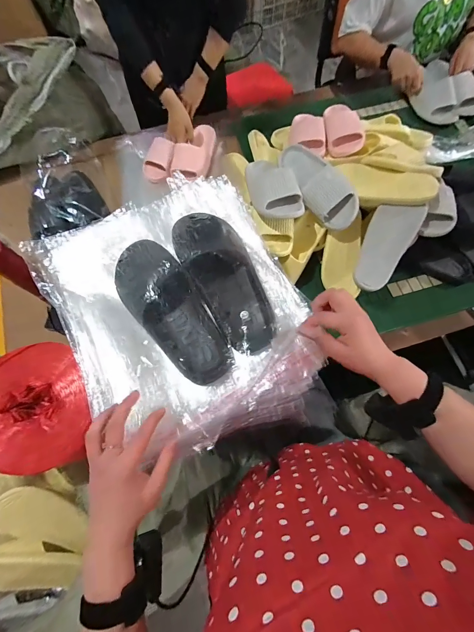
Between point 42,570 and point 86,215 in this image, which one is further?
point 86,215

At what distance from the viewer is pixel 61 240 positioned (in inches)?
21.90

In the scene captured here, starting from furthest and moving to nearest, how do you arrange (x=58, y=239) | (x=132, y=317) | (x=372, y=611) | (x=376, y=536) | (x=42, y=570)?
1. (x=42, y=570)
2. (x=58, y=239)
3. (x=132, y=317)
4. (x=376, y=536)
5. (x=372, y=611)

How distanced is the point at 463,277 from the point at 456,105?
2.449 feet

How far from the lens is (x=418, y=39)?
3.609 feet

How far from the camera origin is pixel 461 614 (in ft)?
0.557

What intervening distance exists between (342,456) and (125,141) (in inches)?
45.93

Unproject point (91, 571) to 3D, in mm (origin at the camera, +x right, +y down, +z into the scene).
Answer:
(-161, 283, 321)

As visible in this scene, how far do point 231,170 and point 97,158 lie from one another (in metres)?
0.496

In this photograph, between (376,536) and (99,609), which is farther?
(99,609)

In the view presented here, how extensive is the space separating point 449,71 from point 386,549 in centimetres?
160.3

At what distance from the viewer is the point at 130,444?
367 mm

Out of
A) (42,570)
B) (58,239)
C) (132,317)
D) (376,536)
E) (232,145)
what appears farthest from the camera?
(232,145)

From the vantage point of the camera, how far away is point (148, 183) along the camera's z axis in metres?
0.985

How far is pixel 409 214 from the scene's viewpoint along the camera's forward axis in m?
0.709

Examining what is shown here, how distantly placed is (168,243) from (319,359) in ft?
1.115

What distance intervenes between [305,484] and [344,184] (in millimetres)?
674

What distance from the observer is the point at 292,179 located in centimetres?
72.4

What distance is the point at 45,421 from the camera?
616 millimetres

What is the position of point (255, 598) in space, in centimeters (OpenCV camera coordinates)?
(1.4, 21.2, 21.8)

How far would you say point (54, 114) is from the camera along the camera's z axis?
965 mm

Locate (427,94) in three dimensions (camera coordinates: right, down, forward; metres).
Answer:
(0.724, -0.839, 1.100)
